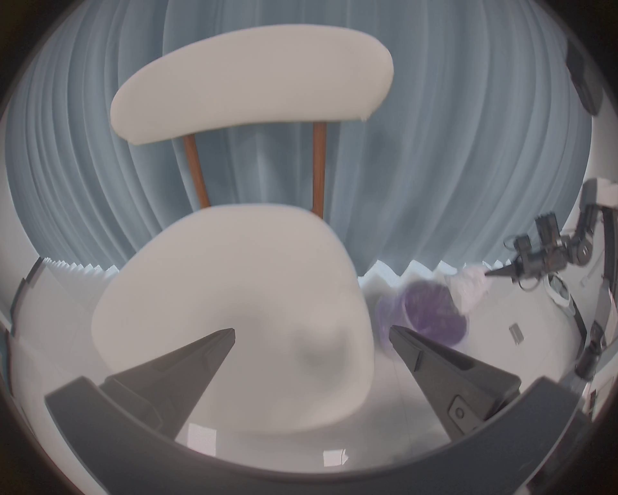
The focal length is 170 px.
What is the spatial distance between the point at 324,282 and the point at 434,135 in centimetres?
56.3

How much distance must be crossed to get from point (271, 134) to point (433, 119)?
479 mm

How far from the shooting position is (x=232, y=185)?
467 mm

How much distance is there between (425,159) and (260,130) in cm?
52.2

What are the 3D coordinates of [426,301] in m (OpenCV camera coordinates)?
(0.413, 0.185, 0.504)

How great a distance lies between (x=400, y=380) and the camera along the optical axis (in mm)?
469

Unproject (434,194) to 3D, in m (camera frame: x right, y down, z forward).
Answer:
(0.450, -0.198, 0.500)

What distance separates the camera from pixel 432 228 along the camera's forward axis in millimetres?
574

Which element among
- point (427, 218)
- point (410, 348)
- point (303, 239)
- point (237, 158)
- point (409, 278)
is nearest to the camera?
point (410, 348)

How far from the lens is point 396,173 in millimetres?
406

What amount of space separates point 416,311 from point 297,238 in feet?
1.76

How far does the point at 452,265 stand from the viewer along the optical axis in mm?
803

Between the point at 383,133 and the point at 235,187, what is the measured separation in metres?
0.46

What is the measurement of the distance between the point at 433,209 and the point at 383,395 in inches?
27.64

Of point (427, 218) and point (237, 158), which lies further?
point (427, 218)

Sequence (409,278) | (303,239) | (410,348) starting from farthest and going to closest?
(409,278)
(303,239)
(410,348)

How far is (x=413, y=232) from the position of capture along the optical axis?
635 mm

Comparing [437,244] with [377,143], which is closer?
[377,143]

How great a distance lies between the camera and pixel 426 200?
529mm

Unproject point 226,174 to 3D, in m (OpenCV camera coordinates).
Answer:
(-0.250, -0.221, 0.441)

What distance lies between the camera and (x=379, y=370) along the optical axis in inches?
19.00

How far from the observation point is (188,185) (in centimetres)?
36.6

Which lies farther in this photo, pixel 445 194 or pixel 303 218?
pixel 445 194
